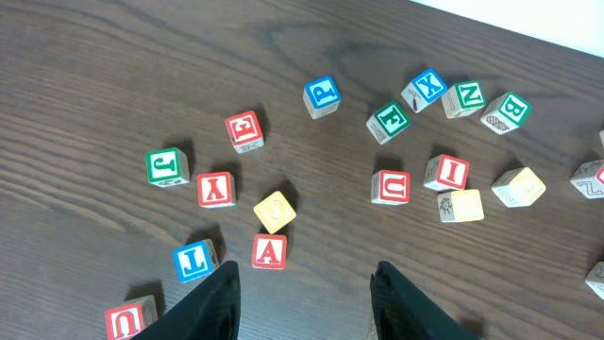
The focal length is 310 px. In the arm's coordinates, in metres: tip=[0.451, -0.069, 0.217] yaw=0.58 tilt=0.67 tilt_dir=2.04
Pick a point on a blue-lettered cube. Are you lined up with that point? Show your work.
Blue-lettered cube: pixel (195, 258)
Spot straight below the gripper: (283, 249)
Error right in the image: about -0.078 m
Error up in the image: about -0.008 m
Image right, in the arm's axes = (cos(yaw), sin(yaw)) = (cos(0.58), sin(0.58)) = (0.836, 0.548)
Image up, in the arm's axes = (-sin(yaw), cos(yaw)) = (-0.548, 0.836)
Move = error right * image right + error up * image up = -0.078 * (0.836, 0.548) + (-0.008) * (-0.548, 0.836) = (-0.061, -0.049) m
Target = tip + move = (0.451, -0.069) + (-0.061, -0.049) = (0.390, -0.118) m
Length of the move = sqrt((-0.061)^2 + (-0.049)^2) = 0.078 m
Lined up (within 0.02 m)? 0.078 >= 0.02, so no
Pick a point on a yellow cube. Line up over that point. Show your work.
Yellow cube: pixel (274, 211)
Spot straight below the gripper: (283, 249)
Error right in the image: about -0.010 m
Error up in the image: about 0.035 m
Image right, in the arm's axes = (cos(yaw), sin(yaw)) = (cos(0.58), sin(0.58)) = (0.836, 0.548)
Image up, in the arm's axes = (-sin(yaw), cos(yaw)) = (-0.548, 0.836)
Move = error right * image right + error up * image up = -0.010 * (0.836, 0.548) + 0.035 * (-0.548, 0.836) = (-0.028, 0.024) m
Target = tip + move = (0.451, -0.069) + (-0.028, 0.024) = (0.423, -0.045) m
Length of the move = sqrt((-0.028)^2 + 0.024^2) = 0.037 m
Lined up already (within 0.02 m)? 0.037 >= 0.02, so no
